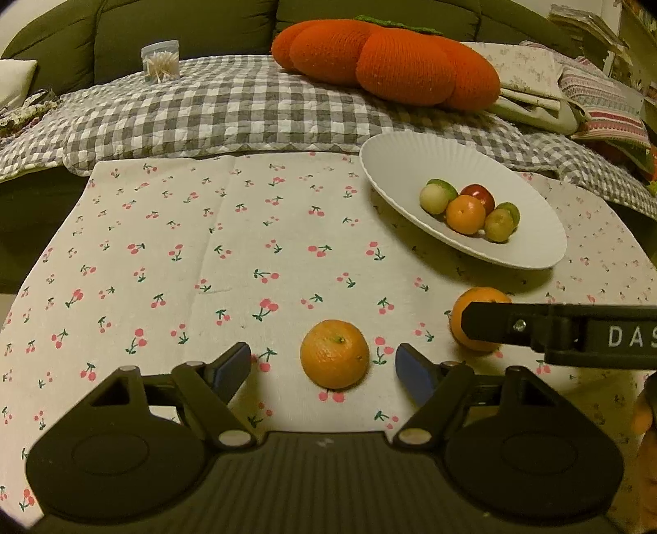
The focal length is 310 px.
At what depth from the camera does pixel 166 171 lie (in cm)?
29.3

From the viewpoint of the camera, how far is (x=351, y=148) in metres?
0.324

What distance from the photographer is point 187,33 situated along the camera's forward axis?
56.0cm

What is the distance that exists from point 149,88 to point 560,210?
614mm

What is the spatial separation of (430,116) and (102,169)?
42.1cm

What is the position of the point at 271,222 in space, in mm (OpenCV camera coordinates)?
(-43, -43, 243)

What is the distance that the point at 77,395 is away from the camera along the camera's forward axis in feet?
0.419

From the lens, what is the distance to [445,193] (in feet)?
0.780

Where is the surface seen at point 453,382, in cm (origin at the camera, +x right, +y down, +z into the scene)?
(4.0, 3.3, 8.5)

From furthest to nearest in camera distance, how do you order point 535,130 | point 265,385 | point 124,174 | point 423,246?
point 535,130, point 124,174, point 423,246, point 265,385

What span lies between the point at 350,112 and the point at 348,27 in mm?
129

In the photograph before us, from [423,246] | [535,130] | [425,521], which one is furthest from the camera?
[535,130]

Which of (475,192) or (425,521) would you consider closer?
(425,521)

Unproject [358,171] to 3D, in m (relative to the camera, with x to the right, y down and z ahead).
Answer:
(0.035, -0.106, 0.299)

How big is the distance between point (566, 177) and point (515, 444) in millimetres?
537

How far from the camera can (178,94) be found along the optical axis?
0.306 metres

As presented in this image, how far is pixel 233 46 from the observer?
609mm

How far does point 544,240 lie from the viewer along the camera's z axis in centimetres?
22.2

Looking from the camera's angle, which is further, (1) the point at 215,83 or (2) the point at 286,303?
(1) the point at 215,83

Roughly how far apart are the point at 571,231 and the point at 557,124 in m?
0.342

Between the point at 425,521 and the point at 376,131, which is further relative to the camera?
the point at 376,131

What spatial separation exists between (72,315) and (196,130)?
23.9 cm

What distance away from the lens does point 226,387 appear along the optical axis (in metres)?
0.110
